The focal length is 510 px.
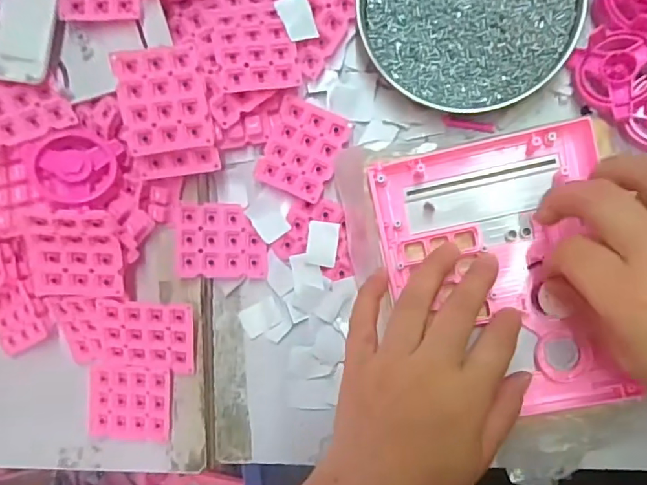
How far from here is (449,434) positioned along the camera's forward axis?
23.6cm

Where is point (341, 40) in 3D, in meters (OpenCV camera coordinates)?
(0.014, -0.133, 0.348)

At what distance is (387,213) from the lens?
30.9cm

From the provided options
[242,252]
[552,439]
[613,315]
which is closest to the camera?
[613,315]

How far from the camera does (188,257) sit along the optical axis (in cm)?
35.1

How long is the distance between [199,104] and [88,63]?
0.282ft

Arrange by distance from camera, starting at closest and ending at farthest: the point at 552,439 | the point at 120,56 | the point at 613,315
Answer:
the point at 613,315, the point at 552,439, the point at 120,56

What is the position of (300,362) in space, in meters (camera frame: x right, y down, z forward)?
(-0.015, 0.084, 0.347)

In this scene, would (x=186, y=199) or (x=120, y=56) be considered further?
(x=186, y=199)

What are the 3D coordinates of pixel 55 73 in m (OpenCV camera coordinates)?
(-0.166, -0.105, 0.349)

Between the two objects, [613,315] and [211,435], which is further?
[211,435]

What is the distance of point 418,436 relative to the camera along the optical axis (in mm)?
237

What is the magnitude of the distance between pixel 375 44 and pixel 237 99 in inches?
3.78

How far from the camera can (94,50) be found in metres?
0.348

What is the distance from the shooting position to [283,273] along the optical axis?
35.0cm

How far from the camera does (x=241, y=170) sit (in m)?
0.364

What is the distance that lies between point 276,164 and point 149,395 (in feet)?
0.590

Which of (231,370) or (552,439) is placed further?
(231,370)

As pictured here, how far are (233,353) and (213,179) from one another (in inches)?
4.90

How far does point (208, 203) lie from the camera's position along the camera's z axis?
1.173ft

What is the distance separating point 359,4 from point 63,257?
24.3 cm

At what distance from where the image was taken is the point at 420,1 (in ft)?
1.103

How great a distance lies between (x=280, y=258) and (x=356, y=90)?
0.408 feet
